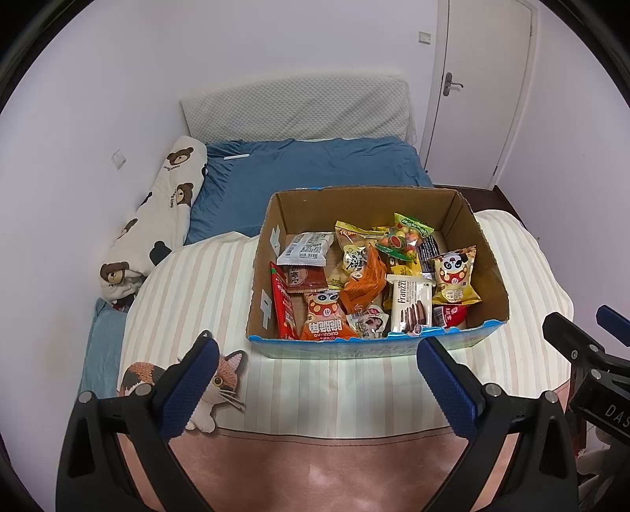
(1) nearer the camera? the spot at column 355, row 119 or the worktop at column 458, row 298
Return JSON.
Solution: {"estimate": null}
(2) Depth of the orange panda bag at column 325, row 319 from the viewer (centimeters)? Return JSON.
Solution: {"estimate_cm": 32.2}
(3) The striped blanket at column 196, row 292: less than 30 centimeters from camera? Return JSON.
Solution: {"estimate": false}
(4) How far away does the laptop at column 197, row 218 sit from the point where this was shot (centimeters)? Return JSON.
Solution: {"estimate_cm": null}
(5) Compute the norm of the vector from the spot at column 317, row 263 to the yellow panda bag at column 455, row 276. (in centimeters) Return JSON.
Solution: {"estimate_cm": 21.3}
